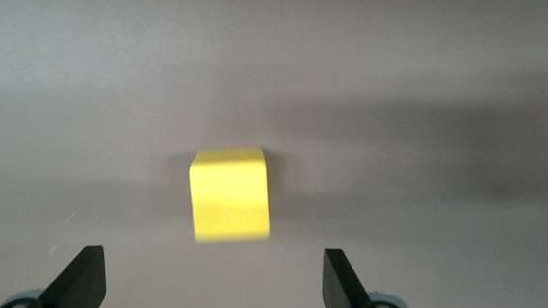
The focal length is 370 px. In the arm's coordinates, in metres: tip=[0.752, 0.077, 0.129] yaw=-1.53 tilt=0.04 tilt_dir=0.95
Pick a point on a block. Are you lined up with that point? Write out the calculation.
Block: pixel (229, 193)
Spot straight below the gripper: (228, 206)
Offset right in the image ≈ 0.001 m
Offset up in the image ≈ 0.009 m
Image right, in the arm's axes = (cos(yaw), sin(yaw)) = (cos(-1.53), sin(-1.53)) = (0.041, -0.999)
Image up, in the arm's axes = (-sin(yaw), cos(yaw)) = (0.999, 0.041)
Move = offset right × image right + offset up × image up = 0.001 × (0.041, -0.999) + 0.009 × (0.999, 0.041) = (0.009, -0.001) m
New position = tip + move = (0.752, 0.077) + (0.009, -0.001) = (0.761, 0.076) m
Length of the move = √(0.009² + (-0.001)²) = 0.009 m
Lined up (within 0.02 m)? 0.009 < 0.02, so yes
